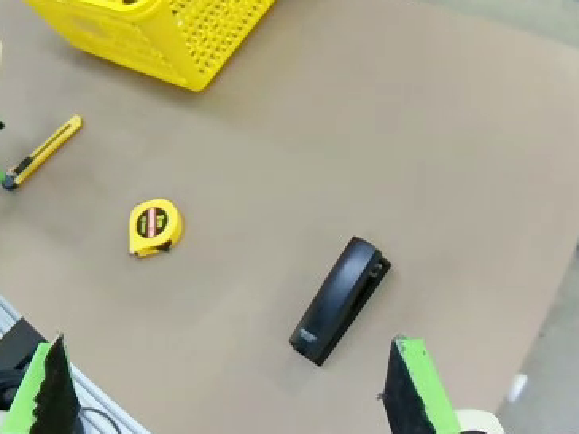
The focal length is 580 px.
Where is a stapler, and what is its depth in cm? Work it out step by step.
Position in the image: (339, 299)
Endpoints: (302, 356), (374, 247)
Span in pixels = sqrt((374 - 302)**2 + (356 - 247)**2) = 131 px
Physical span ~ 11.4 cm
Distance from the camera = focal length * physical span / span in pixels = 580 * 11.4 / 131 = 50.5 cm
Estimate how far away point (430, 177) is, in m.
0.56
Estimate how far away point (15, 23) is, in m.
1.01
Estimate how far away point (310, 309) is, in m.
0.50
